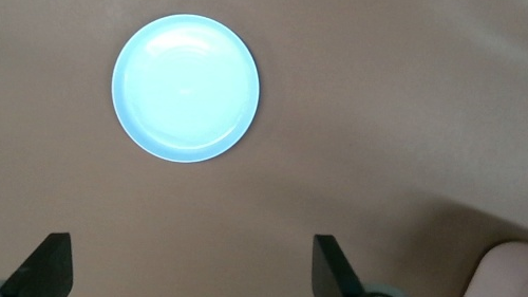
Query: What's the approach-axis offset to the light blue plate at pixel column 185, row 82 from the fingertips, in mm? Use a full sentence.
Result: Counting only the direction the gripper points, the light blue plate at pixel column 185, row 82 is ahead of the jaw tips by 368 millimeters.
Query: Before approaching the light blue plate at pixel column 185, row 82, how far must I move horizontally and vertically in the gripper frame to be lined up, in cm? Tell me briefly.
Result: Shift 3.2 centimeters left and 5.6 centimeters up.
